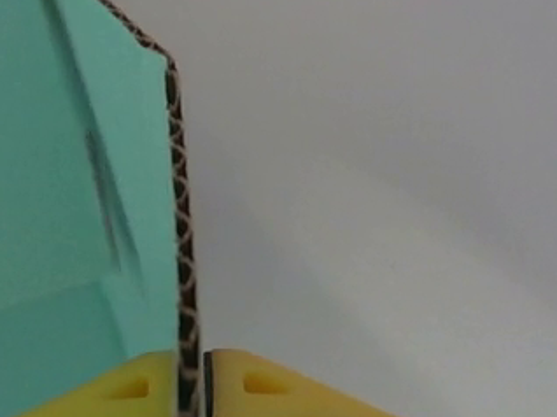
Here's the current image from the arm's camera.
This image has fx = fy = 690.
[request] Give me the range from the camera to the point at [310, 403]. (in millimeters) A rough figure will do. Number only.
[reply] 80
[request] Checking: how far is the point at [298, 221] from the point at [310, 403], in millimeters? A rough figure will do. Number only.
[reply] 188
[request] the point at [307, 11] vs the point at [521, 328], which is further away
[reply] point at [307, 11]
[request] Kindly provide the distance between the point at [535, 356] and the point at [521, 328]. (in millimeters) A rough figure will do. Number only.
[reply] 9
